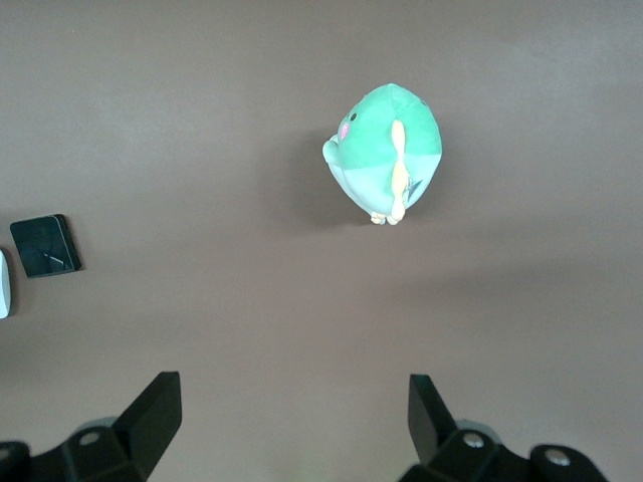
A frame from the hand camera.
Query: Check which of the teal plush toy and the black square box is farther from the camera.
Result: the black square box
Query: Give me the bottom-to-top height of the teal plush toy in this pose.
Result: about 182 millimetres
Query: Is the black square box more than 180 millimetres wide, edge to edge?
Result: nope
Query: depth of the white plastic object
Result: about 569 millimetres
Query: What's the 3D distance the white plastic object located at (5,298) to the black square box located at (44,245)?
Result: about 109 millimetres
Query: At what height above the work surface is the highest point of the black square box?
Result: about 16 millimetres
